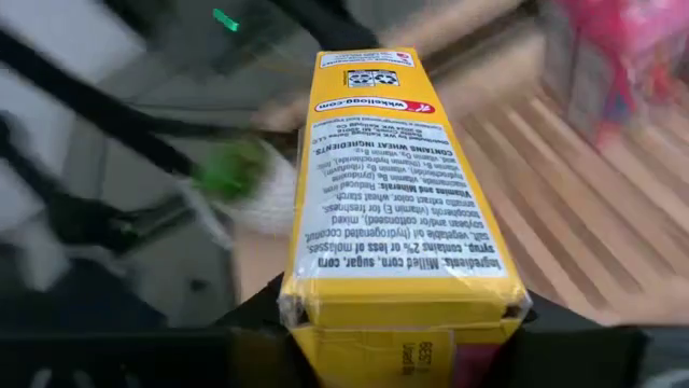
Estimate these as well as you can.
Quick one: the spot at <313, 19> nearer the lens than the spot at <351, 143>? (yes/no)
No.
depth of the spot at <398, 138>
Measure in inches.
About 3.4 inches.
So how far is the spot at <398, 138> from the spot at <622, 309> in inches?
About 11.4 inches.
Camera distance of the spot at <549, 40> in inches?
About 12.2 inches.
what is distance between the spot at <313, 19> and the spot at <351, 143>
Measure in inches.
About 21.5 inches.
Compute the depth of the spot at <622, 309> in camera coordinates. Measure in inches.
About 10.5 inches.
